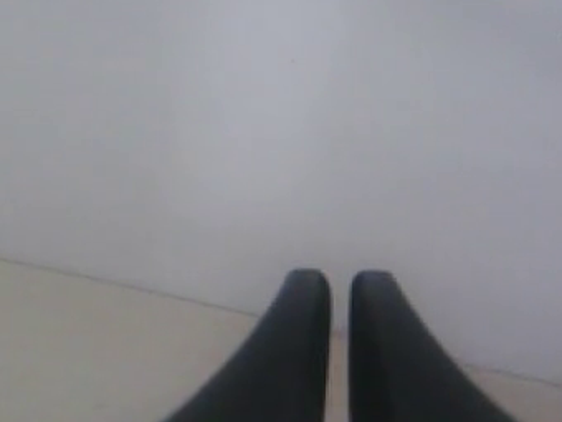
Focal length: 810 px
How far away from the viewer does the spot at (61, 371) sit?
Approximately 0.642 meters
In terms of depth, which comes first from the camera: the spot at (225, 275) or the spot at (344, 419)?
The spot at (344, 419)
So how far is the spot at (15, 58) from the spot at (225, 275)?
Approximately 0.250 meters
hey which is further back, the spot at (230, 47) or the spot at (392, 421)
The spot at (230, 47)
For this image, determine the depth of the spot at (15, 58).
Approximately 0.681 meters
What distance is there between the spot at (344, 419) and the spot at (268, 154)?
Approximately 0.565 meters
